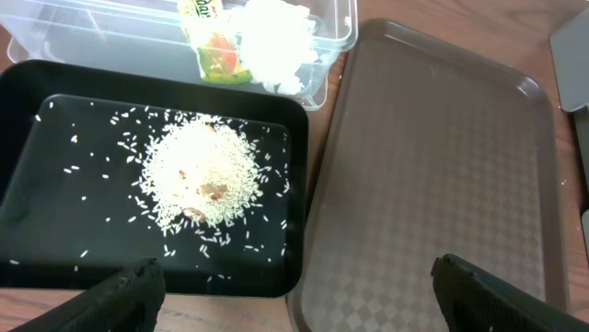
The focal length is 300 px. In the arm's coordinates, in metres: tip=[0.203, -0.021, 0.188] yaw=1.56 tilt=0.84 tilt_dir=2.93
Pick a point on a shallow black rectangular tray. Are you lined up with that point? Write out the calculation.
Shallow black rectangular tray: pixel (53, 226)
Going straight down, the gripper lands at: (247, 277)
Offset right in the image ≈ -0.170 m
Offset up in the image ≈ 0.038 m
Image right, in the arm's axes = (cos(yaw), sin(yaw)) = (cos(1.56), sin(1.56)) = (0.011, 1.000)
Image up, in the arm's axes = (-sin(yaw), cos(yaw)) = (-1.000, 0.011)
Move = offset right * image right + offset up * image up = -0.170 * (0.011, 1.000) + 0.038 * (-1.000, 0.011) = (-0.040, -0.170) m
Target = tip + move = (0.203, -0.021) + (-0.040, -0.170) = (0.163, -0.191) m
Distance to move = sqrt((-0.040)^2 + (-0.170)^2) = 0.175 m
Lined up (within 0.02 m)? 0.175 >= 0.02, so no
